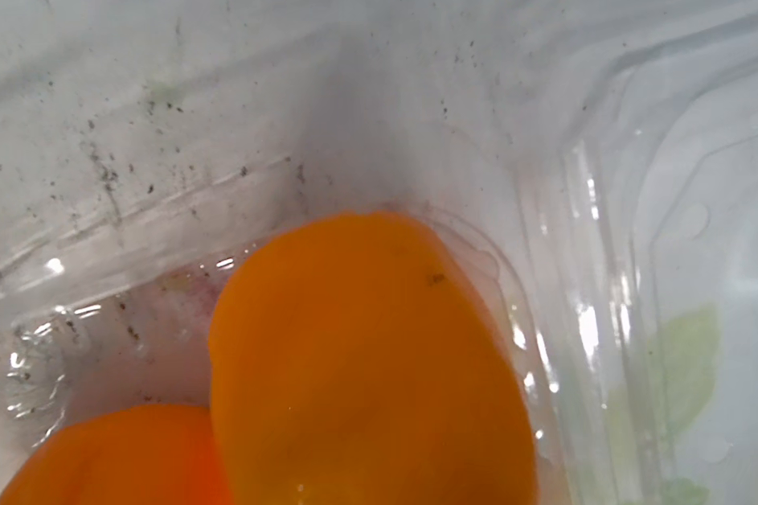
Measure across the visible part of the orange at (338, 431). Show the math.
Physical size ≈ 5.2 cm
Edges: (224, 467), (515, 378)
Size in pixels = √((515 - 224)² + (467 - 378)²) = 304 px
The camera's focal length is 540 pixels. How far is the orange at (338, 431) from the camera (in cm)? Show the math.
Depth = focal length × physical size / size in pixels = 540 × 5.2 / 304 = 9.2 cm
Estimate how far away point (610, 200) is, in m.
0.15
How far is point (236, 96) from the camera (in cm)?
13.5
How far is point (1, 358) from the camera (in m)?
0.15
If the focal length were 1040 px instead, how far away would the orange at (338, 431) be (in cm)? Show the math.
Depth = focal length × physical size / size in pixels = 1040 × 5.2 / 304 = 17.8 cm
